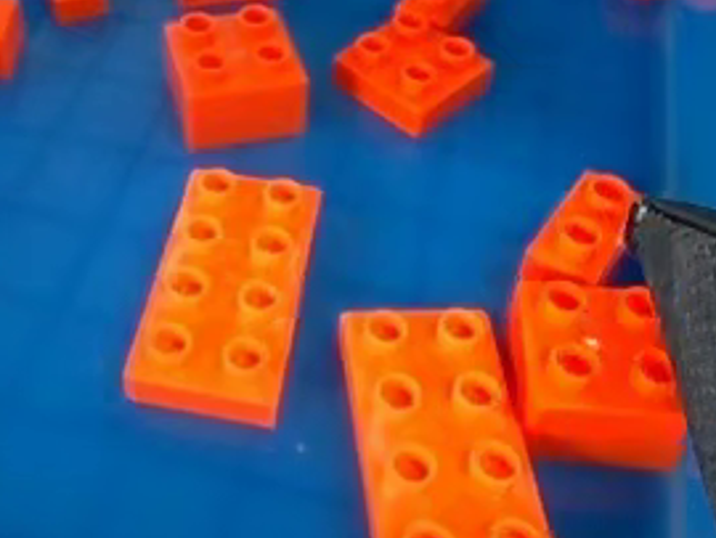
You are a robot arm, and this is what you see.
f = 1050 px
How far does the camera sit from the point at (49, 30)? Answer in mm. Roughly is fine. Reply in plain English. It's roughly 279 millimeters from the lens.
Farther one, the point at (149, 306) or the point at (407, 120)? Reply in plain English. Probably the point at (407, 120).
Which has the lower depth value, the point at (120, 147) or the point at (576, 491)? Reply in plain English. The point at (576, 491), it seems.
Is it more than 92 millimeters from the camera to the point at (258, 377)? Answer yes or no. Yes
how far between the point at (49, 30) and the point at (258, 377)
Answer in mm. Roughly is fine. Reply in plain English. 132 millimeters
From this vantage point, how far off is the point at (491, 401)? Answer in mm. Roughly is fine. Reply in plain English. Around 204 millimeters.
